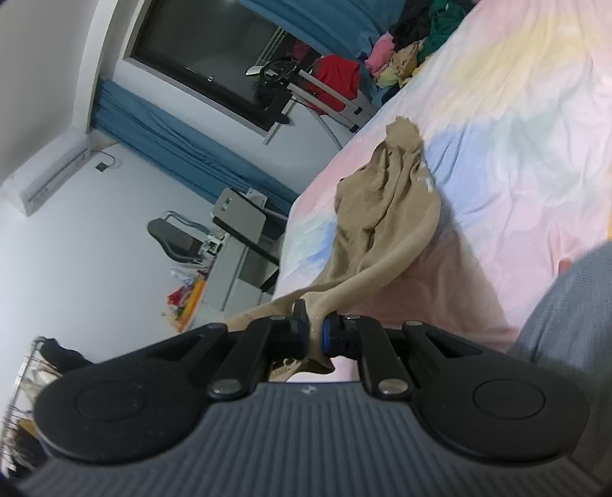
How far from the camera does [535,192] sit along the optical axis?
0.246 meters

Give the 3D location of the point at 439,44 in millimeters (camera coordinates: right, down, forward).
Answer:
(571, -861, 949)

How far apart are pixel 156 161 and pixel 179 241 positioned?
792 millimetres

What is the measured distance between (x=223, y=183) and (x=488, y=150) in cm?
215.9

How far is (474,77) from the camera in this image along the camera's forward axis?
435 millimetres

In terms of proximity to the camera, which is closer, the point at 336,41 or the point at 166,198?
the point at 336,41

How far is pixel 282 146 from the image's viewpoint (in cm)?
208.2

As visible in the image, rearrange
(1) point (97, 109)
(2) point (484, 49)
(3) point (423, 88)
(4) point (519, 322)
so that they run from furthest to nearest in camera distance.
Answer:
1. (1) point (97, 109)
2. (3) point (423, 88)
3. (2) point (484, 49)
4. (4) point (519, 322)

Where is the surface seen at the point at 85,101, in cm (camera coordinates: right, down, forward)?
(-183.4, -112.8, 157.3)

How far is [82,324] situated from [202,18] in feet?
7.094

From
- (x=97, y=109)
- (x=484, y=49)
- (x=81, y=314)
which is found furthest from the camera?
(x=97, y=109)

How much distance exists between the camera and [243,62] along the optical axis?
1750 mm

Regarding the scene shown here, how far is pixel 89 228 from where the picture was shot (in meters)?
1.515

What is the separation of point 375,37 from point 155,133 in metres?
1.771

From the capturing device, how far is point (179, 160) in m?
2.115

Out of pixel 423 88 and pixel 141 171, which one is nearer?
pixel 423 88

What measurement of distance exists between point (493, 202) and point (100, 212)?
217.9cm

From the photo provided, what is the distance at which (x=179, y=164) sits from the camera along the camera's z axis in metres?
2.139

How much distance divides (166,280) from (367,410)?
1935 millimetres

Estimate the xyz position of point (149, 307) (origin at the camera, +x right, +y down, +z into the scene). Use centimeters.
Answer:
(-99.6, 42.5, 152.9)

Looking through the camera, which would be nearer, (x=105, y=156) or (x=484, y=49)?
(x=484, y=49)

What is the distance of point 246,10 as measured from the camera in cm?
144.9

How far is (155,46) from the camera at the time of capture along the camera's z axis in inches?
63.78
